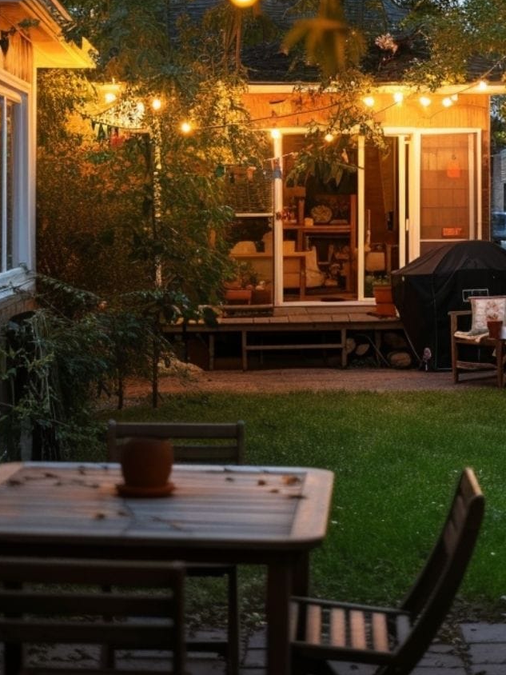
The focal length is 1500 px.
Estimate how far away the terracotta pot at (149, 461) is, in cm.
481.6
